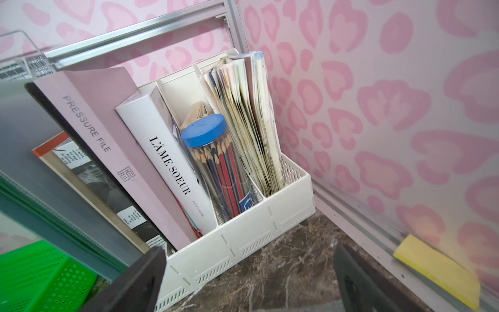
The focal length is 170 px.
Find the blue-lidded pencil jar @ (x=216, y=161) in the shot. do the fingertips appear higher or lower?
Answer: Lower
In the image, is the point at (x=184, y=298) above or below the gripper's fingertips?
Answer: Below
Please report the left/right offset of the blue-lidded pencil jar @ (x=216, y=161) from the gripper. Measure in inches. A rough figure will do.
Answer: Left: 2 in
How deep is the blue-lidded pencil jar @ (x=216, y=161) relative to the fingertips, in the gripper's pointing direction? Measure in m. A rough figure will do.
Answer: Roughly 0.16 m
